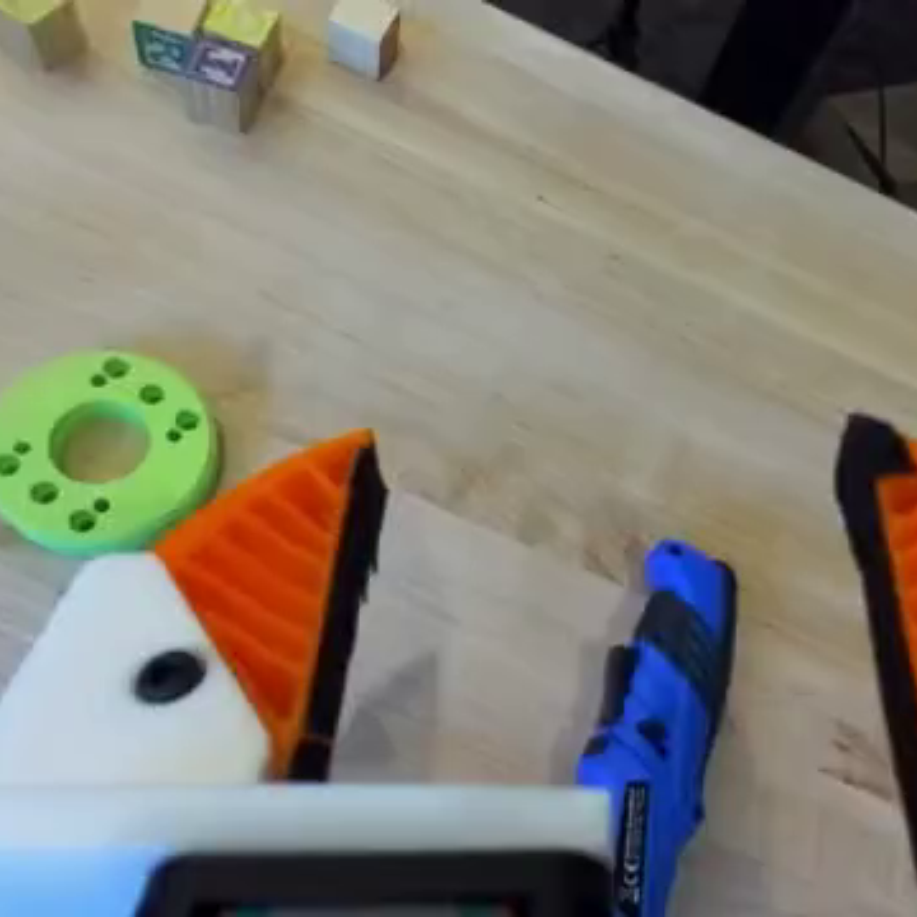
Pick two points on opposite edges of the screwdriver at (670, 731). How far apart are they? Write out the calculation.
Physical size: about 4.8 cm
Endpoints: (598, 717), (713, 740)
Size in pixels = sqrt((713 - 598)^2 + (740 - 717)^2) = 117 px
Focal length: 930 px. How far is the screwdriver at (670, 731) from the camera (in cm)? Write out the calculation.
Depth = focal length * physical size / size in pixels = 930 * 4.8 / 117 = 38.2 cm
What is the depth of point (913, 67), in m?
2.15
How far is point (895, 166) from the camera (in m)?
1.84
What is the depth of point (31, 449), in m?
0.37
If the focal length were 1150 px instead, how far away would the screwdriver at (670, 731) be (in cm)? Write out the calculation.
Depth = focal length * physical size / size in pixels = 1150 * 4.8 / 117 = 47.2 cm
